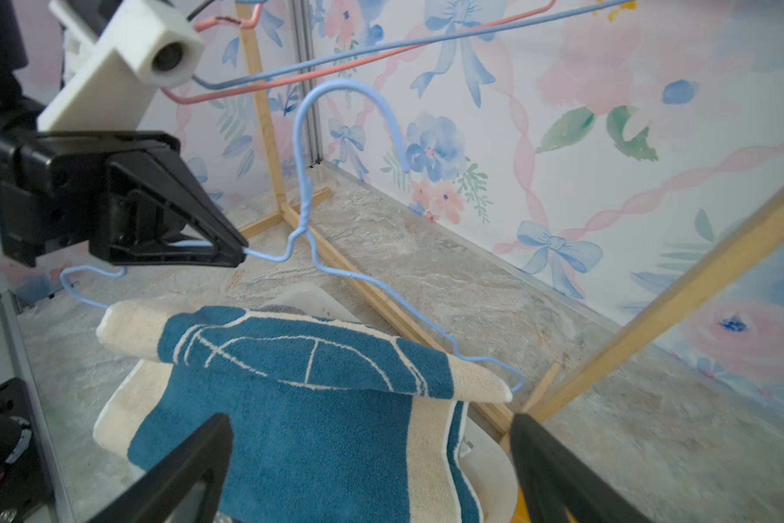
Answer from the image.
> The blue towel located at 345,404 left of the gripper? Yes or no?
Yes.
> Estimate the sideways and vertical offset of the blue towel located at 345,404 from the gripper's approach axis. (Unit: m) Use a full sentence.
It's 0.028 m to the left and 0.132 m down in the gripper's frame.
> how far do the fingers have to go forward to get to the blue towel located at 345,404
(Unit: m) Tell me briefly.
Approx. 0.116 m.
